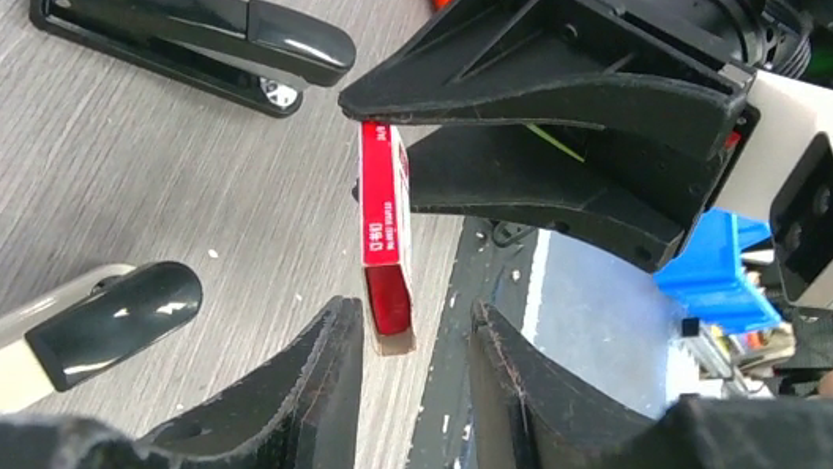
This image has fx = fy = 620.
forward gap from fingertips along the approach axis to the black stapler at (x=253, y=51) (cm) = 19.4
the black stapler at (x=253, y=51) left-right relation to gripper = left
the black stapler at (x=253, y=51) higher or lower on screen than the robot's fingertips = higher
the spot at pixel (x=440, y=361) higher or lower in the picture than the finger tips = lower
